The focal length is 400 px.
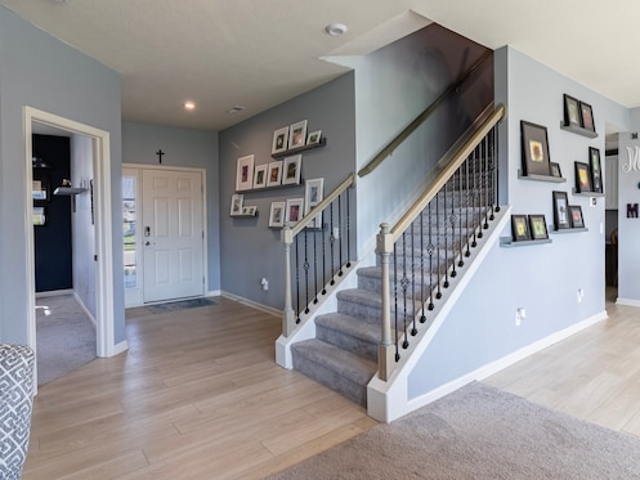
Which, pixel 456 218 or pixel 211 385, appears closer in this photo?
pixel 211 385

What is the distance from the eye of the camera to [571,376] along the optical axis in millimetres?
2984

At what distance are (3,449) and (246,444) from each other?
1.37m

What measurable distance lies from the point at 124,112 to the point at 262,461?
15.3 ft

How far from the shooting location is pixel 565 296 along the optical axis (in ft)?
12.8

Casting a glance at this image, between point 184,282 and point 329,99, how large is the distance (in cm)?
367

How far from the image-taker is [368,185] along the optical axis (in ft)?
12.8

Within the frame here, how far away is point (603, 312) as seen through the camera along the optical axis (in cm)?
450

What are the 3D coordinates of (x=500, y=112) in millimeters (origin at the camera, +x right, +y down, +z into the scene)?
(1442, -1018, 3169)

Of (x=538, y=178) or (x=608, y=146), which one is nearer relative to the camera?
(x=538, y=178)

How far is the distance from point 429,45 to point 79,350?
481 centimetres

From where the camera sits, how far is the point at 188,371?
3301mm

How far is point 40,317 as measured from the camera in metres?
5.40

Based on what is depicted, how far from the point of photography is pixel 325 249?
13.9 feet

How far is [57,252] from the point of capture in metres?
7.08

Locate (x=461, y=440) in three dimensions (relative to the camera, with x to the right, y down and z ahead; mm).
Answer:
(771, 1091, 2163)

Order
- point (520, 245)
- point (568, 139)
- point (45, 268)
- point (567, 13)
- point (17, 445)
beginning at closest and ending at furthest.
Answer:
point (17, 445)
point (567, 13)
point (520, 245)
point (568, 139)
point (45, 268)

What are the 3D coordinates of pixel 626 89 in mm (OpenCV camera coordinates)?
(3341, -1641, 4286)

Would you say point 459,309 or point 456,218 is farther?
point 456,218

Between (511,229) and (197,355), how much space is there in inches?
115

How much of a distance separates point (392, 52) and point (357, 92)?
2.24 feet

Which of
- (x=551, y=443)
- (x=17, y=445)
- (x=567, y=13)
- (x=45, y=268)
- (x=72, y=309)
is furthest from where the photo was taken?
(x=45, y=268)

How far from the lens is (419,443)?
7.06ft
